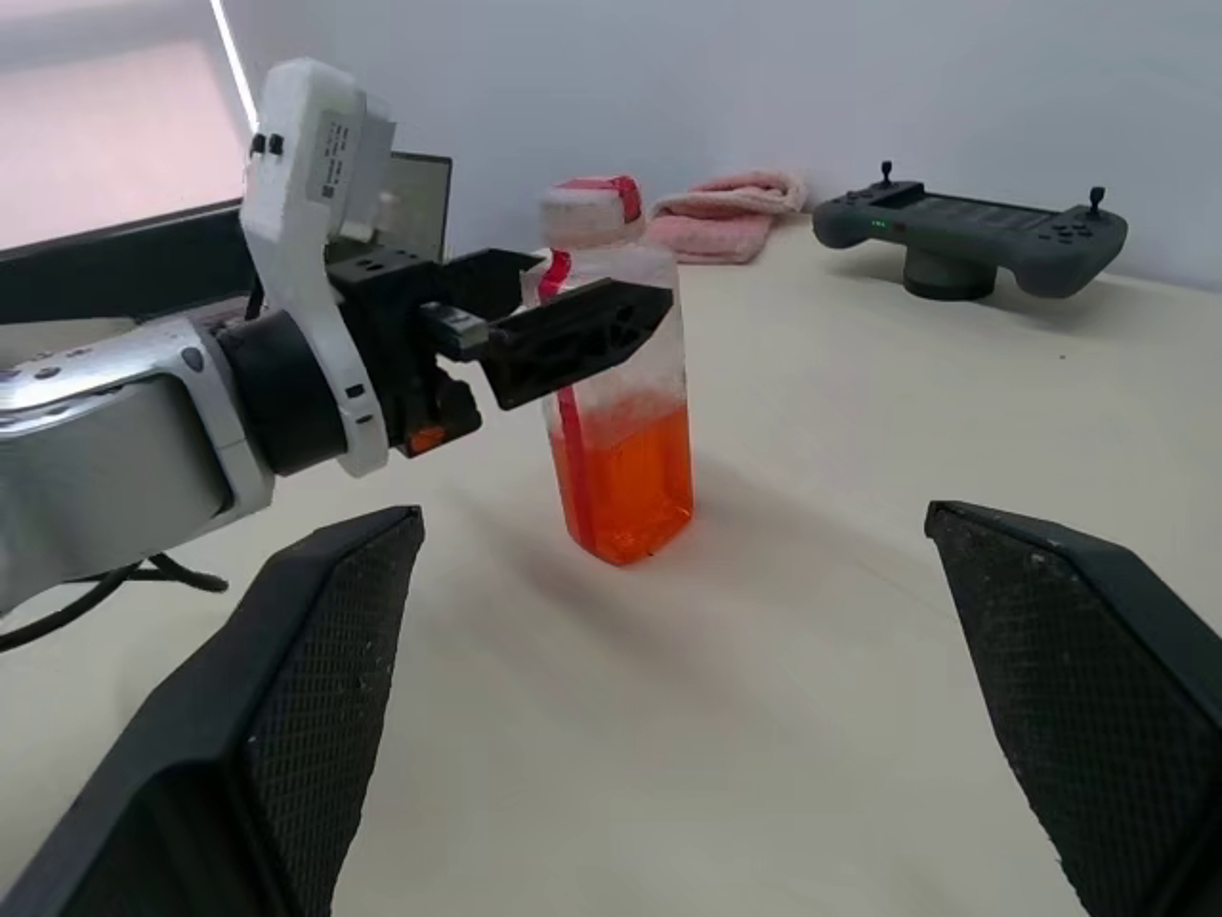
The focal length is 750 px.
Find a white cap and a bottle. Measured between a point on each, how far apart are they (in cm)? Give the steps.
White cap: pixel (587, 211), depth ≈ 28.5 cm
Bottle: pixel (617, 428), depth ≈ 31.8 cm
Gap in the image plane ≈ 8.3 cm
Depth gap = 31.8 − 28.5 = 3.3 cm
Distance = √(gap in the image plane² + depth gap²) = √(8.3² + 3.3²) = 8.9 cm
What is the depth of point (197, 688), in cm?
6.2
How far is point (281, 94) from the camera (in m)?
0.213
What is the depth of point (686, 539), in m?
0.348
